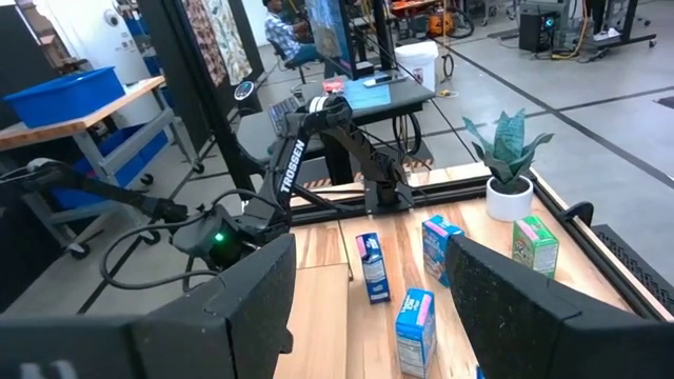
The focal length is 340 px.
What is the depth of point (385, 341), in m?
0.605
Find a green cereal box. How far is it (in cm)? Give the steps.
Location: (534, 240)
Opposite edges: (513, 243), (558, 248)
Size in the image = √((558 - 513)² + (248 - 243)²) = 45 px
Real size ≈ 7.8 cm
Depth = focal length × real size / size in the image = 340 × 7.8 / 45 = 58.9 cm
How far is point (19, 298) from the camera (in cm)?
243.6
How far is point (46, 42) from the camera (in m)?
3.319
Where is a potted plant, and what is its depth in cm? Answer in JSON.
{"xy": [503, 154], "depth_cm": 75.6}
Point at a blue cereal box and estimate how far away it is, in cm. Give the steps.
Location: (365, 240)
Opposite edges: (366, 234), (380, 301)
Size in the image = √((380 - 366)² + (301 - 234)²) = 68 px
Real size ≈ 13.6 cm
Depth = focal length × real size / size in the image = 340 × 13.6 / 68 = 68.0 cm
